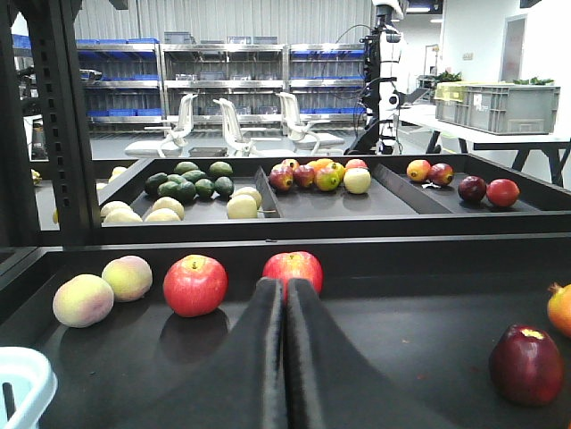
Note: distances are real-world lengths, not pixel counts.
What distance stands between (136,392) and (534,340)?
1.511 ft

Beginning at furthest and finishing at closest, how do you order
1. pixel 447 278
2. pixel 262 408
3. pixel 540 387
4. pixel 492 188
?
pixel 492 188 > pixel 447 278 > pixel 540 387 > pixel 262 408

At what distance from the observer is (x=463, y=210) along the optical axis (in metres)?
1.195

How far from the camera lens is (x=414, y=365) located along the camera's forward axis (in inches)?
22.54

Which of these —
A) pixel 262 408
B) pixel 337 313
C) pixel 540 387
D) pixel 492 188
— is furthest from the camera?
pixel 492 188

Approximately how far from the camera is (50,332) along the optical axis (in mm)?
655

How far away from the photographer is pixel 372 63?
7.676 feet

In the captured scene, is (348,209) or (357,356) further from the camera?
(348,209)

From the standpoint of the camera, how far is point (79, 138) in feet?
2.621

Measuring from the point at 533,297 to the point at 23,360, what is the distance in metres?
0.740

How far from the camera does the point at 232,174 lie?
1572 millimetres

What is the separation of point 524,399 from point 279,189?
954 millimetres

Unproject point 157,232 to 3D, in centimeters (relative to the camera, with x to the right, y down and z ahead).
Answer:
(-25.4, 6.4, 89.0)

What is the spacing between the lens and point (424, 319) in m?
0.680

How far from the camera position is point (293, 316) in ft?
0.315

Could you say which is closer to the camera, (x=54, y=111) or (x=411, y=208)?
(x=54, y=111)

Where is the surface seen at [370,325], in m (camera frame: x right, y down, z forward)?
(0.130, 0.187, 0.663)

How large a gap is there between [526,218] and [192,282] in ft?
2.330

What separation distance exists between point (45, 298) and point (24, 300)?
1.20 inches

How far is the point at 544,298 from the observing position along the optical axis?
743 mm

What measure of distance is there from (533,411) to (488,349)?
11.5cm

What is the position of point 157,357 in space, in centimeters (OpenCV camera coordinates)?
(-17.0, 21.0, 59.9)

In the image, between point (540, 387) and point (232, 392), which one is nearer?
point (232, 392)
